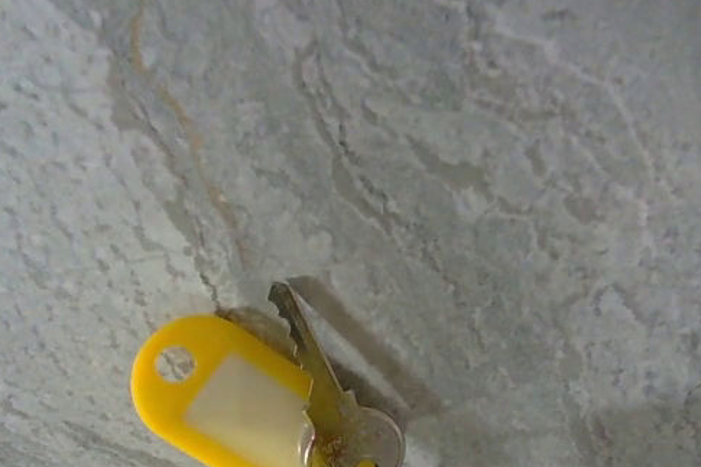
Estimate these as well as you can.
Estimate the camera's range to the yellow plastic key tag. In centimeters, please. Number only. 9.7
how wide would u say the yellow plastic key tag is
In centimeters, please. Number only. 3.2
